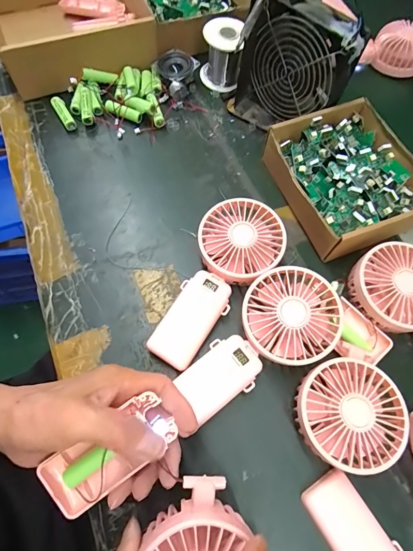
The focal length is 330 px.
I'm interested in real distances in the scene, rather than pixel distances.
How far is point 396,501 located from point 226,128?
0.447 m

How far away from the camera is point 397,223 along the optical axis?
0.336 metres

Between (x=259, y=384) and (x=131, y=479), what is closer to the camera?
(x=131, y=479)

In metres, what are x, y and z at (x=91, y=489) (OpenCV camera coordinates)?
(-0.084, 0.157, 0.241)

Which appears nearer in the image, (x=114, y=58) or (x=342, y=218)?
(x=342, y=218)

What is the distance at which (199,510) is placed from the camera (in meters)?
0.222

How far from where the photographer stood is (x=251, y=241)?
1.075ft

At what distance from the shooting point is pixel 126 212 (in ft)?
1.254

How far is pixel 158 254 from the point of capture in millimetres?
368

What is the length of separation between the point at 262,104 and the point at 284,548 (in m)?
0.493

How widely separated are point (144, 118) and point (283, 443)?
41.7cm

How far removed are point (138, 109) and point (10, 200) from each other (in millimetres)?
574

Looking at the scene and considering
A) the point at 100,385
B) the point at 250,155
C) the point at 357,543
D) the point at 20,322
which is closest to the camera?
the point at 100,385

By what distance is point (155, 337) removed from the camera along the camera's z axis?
0.308 m

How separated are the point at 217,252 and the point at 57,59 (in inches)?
14.63

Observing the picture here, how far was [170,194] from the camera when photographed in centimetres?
39.5

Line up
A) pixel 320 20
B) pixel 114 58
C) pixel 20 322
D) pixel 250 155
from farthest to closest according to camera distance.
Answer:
1. pixel 20 322
2. pixel 114 58
3. pixel 250 155
4. pixel 320 20

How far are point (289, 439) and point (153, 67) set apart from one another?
490 millimetres

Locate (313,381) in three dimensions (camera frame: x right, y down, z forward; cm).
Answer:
(9.2, 9.1, 28.3)

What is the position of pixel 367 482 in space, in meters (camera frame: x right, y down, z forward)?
(0.141, 0.181, 0.286)

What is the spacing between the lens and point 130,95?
42.2 centimetres

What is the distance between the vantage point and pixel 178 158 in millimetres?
415

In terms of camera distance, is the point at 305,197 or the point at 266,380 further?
the point at 305,197
